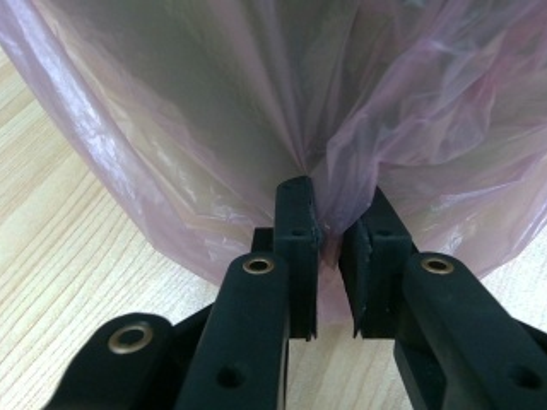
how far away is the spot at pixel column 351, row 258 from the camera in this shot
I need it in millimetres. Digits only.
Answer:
91
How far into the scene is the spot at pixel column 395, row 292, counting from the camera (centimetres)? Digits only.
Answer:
8.0
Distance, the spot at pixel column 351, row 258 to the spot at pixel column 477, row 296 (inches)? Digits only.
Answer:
1.3
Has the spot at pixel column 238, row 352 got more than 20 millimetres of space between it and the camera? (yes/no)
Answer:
Yes.
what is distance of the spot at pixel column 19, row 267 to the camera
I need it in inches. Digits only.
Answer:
6.3
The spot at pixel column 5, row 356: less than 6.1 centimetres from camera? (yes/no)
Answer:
No.
